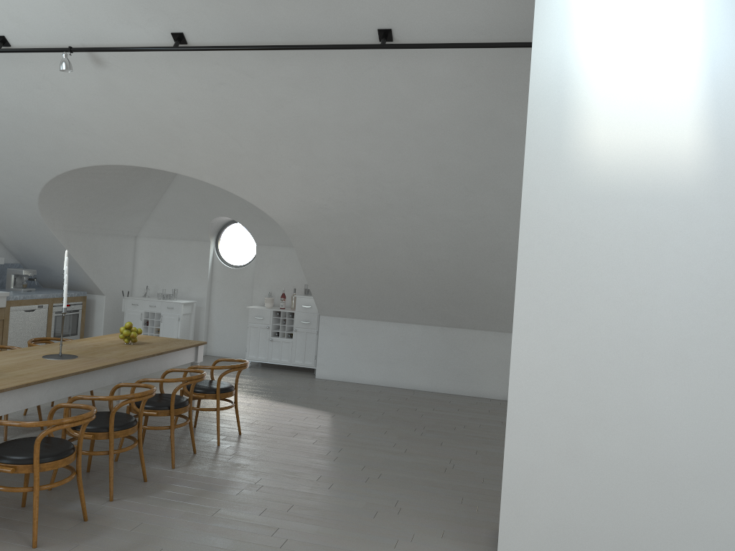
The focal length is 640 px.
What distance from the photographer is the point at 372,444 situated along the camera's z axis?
609cm

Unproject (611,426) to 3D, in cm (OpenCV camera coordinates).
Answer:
(133, 93, 347)

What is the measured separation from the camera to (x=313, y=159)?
6.62m

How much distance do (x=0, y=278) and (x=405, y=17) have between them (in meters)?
7.45

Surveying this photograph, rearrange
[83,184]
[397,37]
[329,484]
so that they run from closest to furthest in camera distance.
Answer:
1. [329,484]
2. [397,37]
3. [83,184]

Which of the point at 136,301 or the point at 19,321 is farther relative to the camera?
the point at 136,301

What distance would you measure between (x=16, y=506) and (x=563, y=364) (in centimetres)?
358

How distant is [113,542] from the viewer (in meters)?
3.75

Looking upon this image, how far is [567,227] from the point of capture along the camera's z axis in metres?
3.54

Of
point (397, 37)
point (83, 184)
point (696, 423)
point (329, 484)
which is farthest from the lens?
point (83, 184)

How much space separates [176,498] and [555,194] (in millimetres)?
3270

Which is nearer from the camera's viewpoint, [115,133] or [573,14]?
[573,14]

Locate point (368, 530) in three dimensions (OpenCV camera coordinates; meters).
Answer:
(0.01, 1.79, 4.15)

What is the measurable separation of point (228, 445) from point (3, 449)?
225 cm

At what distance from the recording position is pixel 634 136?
137 inches

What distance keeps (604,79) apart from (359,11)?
2.35 metres

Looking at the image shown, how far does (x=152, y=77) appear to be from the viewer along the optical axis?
614 cm

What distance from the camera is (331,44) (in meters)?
5.44

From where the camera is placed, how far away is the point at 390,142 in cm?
621

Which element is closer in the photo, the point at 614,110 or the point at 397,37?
the point at 614,110

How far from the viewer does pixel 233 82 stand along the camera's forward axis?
5.99 meters

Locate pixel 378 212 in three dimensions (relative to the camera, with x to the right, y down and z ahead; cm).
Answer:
(12, -50, 709)

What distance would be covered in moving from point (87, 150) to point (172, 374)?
3242mm
